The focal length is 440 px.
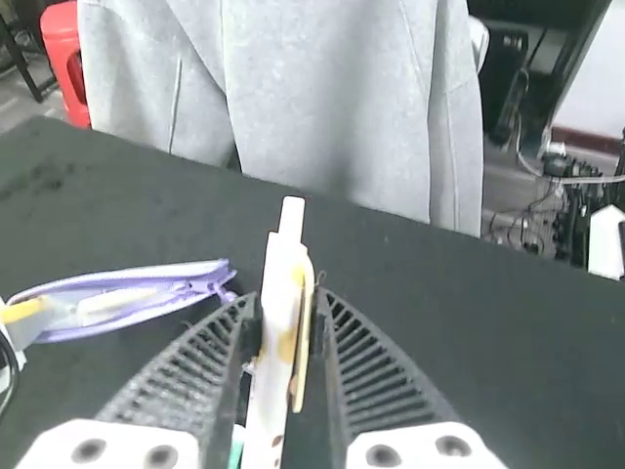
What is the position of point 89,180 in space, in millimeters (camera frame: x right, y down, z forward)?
(-284, -65, 581)

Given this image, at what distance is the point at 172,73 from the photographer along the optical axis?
616mm

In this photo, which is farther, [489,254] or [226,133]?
[226,133]

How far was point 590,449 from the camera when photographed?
0.345 m

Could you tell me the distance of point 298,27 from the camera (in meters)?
0.525

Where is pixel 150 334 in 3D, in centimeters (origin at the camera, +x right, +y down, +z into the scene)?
(-15.4, 10.3, 43.9)

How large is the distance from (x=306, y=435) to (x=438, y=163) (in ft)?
1.412

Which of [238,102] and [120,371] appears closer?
[120,371]

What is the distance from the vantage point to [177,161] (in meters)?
0.586

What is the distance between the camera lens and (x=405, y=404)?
3.43 inches

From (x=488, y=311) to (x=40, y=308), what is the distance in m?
0.369

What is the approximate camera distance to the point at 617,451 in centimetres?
34.2

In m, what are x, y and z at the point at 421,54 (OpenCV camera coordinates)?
(0.139, -0.213, 0.539)

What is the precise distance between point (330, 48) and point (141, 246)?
0.323 metres

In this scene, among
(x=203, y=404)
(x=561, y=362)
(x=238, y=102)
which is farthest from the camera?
(x=238, y=102)

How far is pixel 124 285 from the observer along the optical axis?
293mm

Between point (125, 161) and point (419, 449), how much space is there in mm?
597

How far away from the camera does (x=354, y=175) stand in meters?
0.661

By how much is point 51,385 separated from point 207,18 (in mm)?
444

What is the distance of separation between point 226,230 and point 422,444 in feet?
1.476

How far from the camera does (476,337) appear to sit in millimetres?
409

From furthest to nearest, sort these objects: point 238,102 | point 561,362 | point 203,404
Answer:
point 238,102 → point 561,362 → point 203,404

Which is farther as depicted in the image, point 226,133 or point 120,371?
point 226,133
